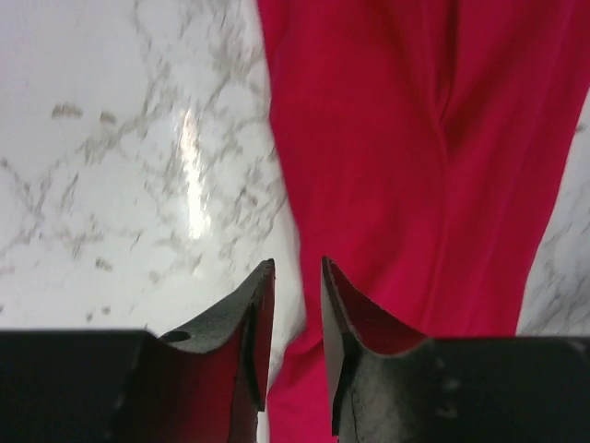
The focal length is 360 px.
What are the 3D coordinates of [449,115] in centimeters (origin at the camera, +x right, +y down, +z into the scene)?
(8.5, -6.1, 20.4)

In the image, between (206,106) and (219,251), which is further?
(219,251)

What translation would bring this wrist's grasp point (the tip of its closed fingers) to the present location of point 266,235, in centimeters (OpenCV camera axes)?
(-1.9, -1.1, 7.7)

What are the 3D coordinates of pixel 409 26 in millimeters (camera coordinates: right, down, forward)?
(56, -101, 185)

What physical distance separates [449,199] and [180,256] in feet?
0.561

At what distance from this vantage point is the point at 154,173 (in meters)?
0.207

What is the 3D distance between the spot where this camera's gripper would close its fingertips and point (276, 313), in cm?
10.8

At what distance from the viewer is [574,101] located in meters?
0.207

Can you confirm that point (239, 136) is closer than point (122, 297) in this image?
Yes

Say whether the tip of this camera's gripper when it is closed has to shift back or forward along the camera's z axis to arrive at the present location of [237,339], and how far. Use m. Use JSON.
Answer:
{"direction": "back", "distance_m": 0.077}

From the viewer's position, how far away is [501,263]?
0.243m

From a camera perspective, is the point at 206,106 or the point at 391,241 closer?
the point at 206,106

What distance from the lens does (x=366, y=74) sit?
7.56 inches

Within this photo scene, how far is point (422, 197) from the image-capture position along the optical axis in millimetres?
220

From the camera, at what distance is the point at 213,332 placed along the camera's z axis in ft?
0.249

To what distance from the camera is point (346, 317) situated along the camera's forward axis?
3.39 inches

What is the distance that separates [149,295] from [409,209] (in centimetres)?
17.5

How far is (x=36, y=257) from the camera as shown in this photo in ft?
0.719

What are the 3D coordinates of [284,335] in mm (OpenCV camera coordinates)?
(-11, 79, 254)

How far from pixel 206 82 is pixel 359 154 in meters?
0.093

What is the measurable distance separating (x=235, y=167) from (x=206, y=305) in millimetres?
95

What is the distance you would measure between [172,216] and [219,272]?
1.83 inches

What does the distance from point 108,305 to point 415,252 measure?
8.00 inches

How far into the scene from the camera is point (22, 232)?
0.213 metres

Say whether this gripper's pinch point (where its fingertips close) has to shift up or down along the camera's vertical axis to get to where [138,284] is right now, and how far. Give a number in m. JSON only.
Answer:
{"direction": "down", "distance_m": 0.021}
